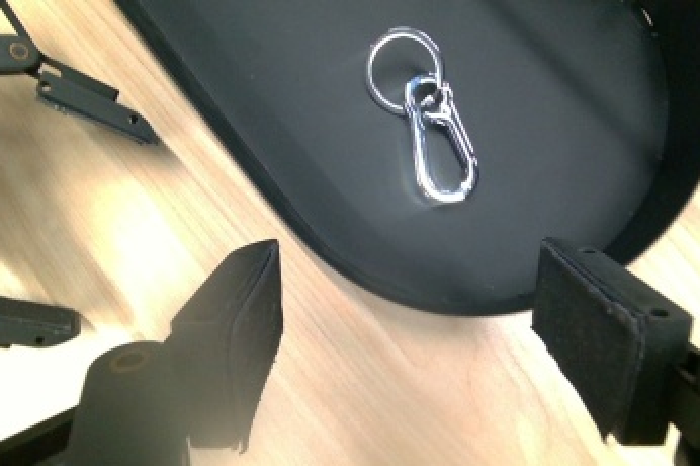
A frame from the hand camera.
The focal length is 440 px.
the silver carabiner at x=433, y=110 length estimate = 5cm.
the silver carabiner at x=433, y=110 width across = 2cm.
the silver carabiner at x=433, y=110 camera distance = 17cm.
